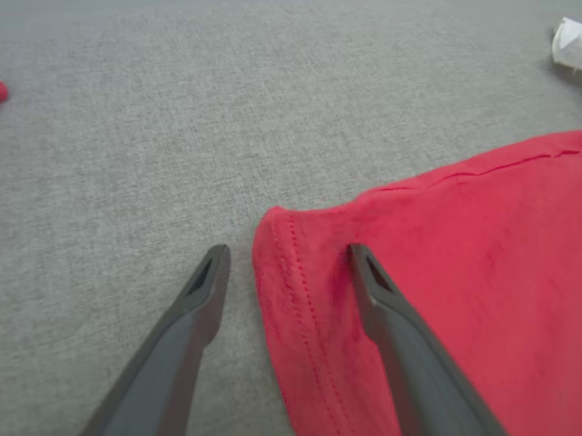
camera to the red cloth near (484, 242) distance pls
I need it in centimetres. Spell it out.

thirteen centimetres

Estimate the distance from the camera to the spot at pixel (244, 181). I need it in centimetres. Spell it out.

thirteen centimetres

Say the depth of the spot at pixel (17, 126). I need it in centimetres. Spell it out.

twelve centimetres

